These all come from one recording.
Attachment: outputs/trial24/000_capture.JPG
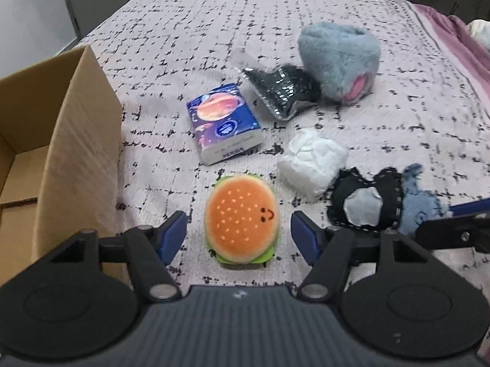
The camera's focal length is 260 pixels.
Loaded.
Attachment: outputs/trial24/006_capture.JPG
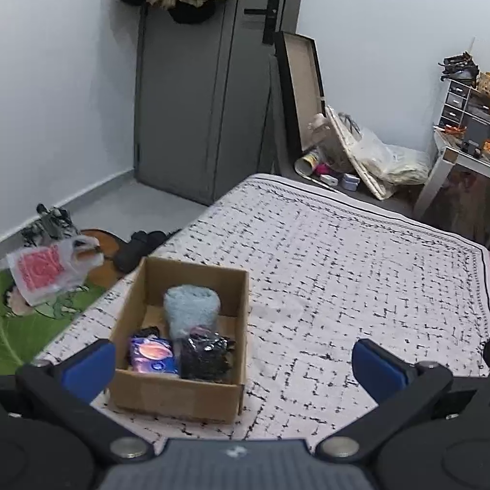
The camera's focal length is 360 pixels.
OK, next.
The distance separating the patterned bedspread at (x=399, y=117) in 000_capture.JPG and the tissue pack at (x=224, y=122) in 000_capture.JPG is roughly 159 mm.
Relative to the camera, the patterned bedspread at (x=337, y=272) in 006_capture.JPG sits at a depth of 686 mm.
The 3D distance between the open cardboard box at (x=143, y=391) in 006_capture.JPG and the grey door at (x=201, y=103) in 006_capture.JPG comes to 1475 mm.
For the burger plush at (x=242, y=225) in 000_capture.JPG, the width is 48 mm.
